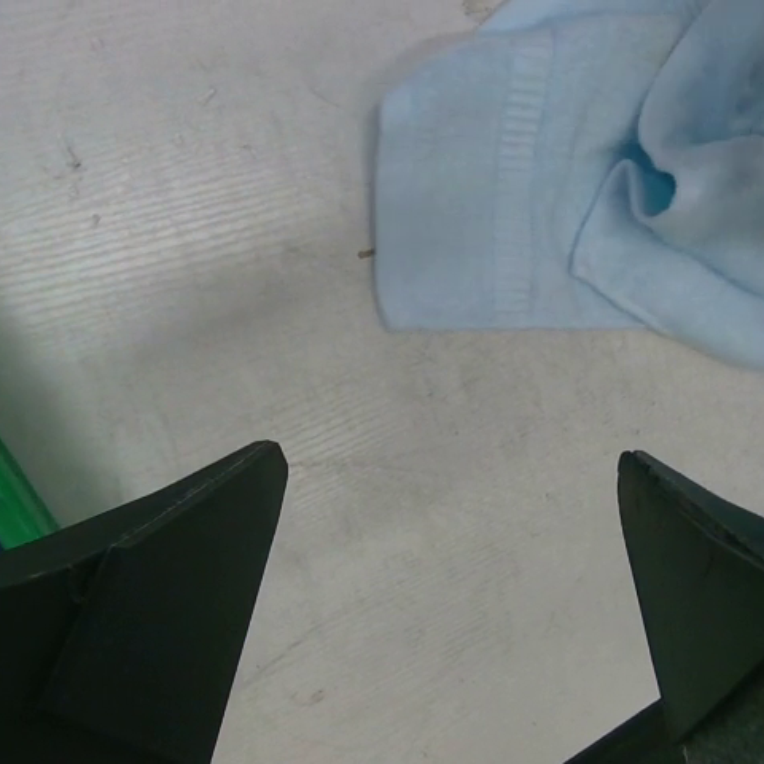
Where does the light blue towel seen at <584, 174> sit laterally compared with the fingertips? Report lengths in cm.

6.4 cm right

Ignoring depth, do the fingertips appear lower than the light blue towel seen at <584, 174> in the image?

yes

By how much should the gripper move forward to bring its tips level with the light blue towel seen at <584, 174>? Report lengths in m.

roughly 0.223 m

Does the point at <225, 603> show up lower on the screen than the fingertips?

yes

